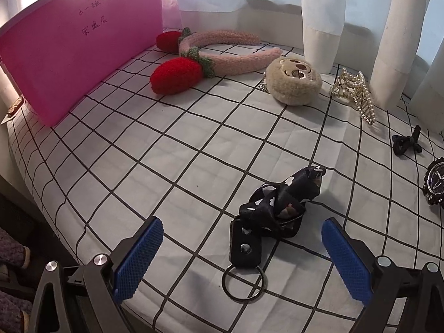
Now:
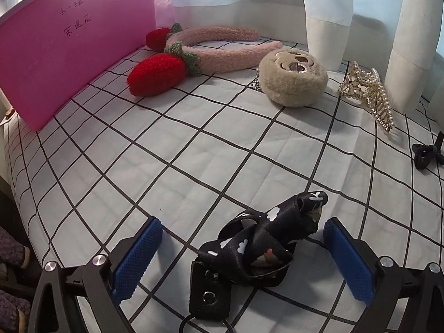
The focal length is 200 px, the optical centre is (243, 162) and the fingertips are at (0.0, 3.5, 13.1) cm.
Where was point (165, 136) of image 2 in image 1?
[193, 128]
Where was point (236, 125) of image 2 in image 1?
[251, 120]
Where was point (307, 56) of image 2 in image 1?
[305, 63]
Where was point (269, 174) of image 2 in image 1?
[280, 157]
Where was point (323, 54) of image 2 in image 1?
[318, 59]
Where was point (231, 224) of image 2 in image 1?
[257, 192]
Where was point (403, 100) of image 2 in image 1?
[384, 99]
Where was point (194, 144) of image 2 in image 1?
[219, 135]
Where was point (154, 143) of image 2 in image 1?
[184, 134]
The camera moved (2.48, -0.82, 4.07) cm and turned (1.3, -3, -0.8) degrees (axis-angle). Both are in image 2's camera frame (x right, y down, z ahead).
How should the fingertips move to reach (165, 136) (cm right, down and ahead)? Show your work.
Same point in image 1: (193, 128)
Lens distortion: small
With the camera's turn undone = (193, 128) rotated by (-1.3, 3, 0.8) degrees = (205, 132)
Shift in x = 205 - 165 = 40 px
Pixels from centre = 205 - 243 = -38 px
Depth = (focal length * move right - pixels from centre * move ahead) / shift = (200 * 2.48 - (-38) * 4.07) / 40 = (496 - (-154.66)) / 40 = 650.66 / 40 = 16.3 cm
Right of the camera ≈ -6.7 cm
Down from the camera ≈ -2.2 cm
Offset = (right, down, depth) - fingertips = (-6.7, -2.2, 16.3) - (0.0, 3.5, 13.1) = (-6.7, -5.7, 3.2) cm
Between the fingers? no
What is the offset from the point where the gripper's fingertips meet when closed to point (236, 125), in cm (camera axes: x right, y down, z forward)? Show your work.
Same point in image 1: (251, 120)
Lens distortion: small
With the camera's turn undone = (251, 120) rotated by (-1.3, 3, 0.8) degrees = (262, 125)
Shift in x = 262 - 236 = 26 px
Pixels from centre = 262 - 243 = 19 px
Depth = (focal length * move right - pixels from centre * move ahead) / shift = (200 * 2.48 - 19 * 4.07) / 26 = (496 - 77.33) / 26 = 418.67 / 26 = 16.1 cm
Right of the camera = (x - centre x) * depth / focal length = (236 - 243) * 16.1 / 200 = -0.6 cm
Down from the camera = (y - centre y) * depth / focal length = (125 - 162) * 16.1 / 200 = -3.0 cm
Offset = (right, down, depth) - fingertips = (-0.6, -3.0, 16.1) - (0.0, 3.5, 13.1) = (-0.6, -6.5, 3.0) cm
Between the fingers? no
